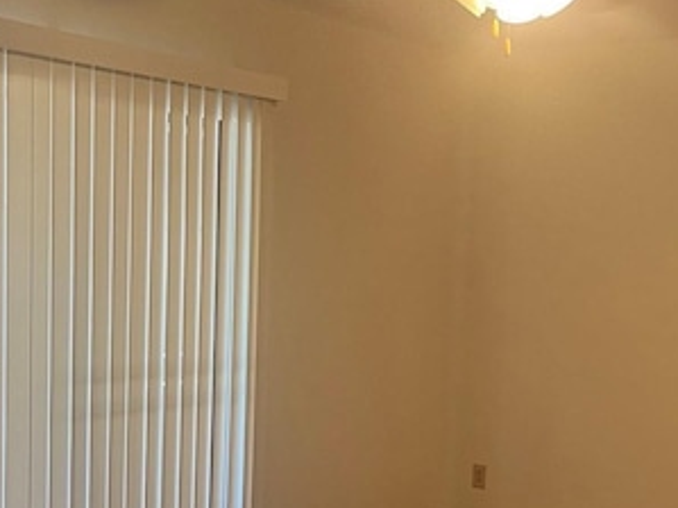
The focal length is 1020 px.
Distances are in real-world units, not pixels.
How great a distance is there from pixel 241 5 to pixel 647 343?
199 centimetres

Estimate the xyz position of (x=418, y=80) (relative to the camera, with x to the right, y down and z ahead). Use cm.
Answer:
(34, -73, 443)

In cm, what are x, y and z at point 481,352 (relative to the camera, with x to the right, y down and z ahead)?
(64, 44, 454)

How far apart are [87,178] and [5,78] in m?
0.37

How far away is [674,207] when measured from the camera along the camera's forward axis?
391 cm

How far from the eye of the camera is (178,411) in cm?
357

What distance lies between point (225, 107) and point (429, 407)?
170 cm

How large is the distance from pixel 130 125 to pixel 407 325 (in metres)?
1.60

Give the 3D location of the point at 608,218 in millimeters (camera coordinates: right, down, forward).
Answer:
(1099, -147, 4111)

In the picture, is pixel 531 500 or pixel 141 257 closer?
pixel 141 257

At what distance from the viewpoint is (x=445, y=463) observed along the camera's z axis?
15.3 feet

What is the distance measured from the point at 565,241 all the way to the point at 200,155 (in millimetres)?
1571

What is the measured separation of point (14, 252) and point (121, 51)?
0.70 m

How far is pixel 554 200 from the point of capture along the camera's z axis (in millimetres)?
4283

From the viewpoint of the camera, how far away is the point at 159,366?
3.50m

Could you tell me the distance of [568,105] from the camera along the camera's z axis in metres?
4.24

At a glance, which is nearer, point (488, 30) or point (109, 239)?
point (109, 239)

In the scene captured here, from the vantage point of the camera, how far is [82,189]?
3.26 m

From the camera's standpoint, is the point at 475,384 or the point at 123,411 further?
the point at 475,384

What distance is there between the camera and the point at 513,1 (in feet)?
7.84

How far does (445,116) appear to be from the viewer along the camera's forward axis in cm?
458
